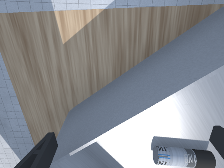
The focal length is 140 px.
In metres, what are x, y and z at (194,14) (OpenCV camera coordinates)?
(0.071, -0.059, 0.123)

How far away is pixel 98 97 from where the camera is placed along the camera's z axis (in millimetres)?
138

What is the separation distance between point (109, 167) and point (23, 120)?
130 mm

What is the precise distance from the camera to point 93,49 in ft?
0.446

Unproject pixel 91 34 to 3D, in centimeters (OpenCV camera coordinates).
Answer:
(-1.9, -4.5, 13.0)

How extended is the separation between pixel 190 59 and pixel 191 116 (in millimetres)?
100

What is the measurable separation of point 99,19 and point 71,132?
99mm

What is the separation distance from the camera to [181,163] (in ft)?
0.551

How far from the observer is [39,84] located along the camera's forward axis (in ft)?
0.499

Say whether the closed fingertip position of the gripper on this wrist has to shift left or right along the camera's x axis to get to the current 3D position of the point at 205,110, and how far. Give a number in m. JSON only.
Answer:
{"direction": "right", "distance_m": 0.091}

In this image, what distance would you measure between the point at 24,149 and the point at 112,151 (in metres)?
0.120

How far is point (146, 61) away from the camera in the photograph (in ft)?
0.434

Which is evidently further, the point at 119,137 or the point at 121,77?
the point at 119,137

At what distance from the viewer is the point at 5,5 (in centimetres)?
12.1

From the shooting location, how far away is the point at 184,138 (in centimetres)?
17.9

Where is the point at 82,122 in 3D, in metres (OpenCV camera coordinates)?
(-0.025, 0.032, 0.119)

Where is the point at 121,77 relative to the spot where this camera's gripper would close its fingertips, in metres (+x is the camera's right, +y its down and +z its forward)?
(-0.004, -0.040, 0.050)

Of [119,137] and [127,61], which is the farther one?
[119,137]

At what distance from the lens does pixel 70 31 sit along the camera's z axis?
12.9 centimetres

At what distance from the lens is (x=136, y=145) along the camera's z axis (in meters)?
0.185

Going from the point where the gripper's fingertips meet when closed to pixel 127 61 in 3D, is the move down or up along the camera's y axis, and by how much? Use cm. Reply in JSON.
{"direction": "up", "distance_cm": 5.5}

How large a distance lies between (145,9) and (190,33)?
1.68 inches

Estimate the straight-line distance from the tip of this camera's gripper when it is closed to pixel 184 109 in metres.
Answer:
0.096

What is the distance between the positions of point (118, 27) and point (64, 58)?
0.197 ft
